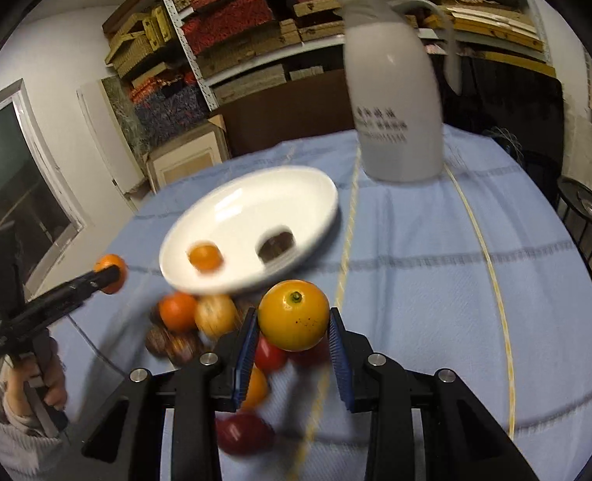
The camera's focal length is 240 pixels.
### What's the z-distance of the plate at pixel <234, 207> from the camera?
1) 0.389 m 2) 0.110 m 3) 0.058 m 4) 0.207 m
1) 0.389 m

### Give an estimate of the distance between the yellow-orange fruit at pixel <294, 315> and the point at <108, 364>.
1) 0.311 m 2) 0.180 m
1) 0.311 m

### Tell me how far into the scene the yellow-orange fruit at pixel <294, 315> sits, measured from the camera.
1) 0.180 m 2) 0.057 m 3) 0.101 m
3) 0.101 m

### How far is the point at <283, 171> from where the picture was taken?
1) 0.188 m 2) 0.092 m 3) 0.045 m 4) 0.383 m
4) 0.383 m

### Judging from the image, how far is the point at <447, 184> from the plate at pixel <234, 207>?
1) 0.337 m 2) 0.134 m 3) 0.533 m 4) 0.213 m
1) 0.337 m

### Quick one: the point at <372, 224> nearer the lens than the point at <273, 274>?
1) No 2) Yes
1) No

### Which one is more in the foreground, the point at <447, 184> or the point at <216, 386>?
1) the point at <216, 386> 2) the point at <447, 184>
1) the point at <216, 386>

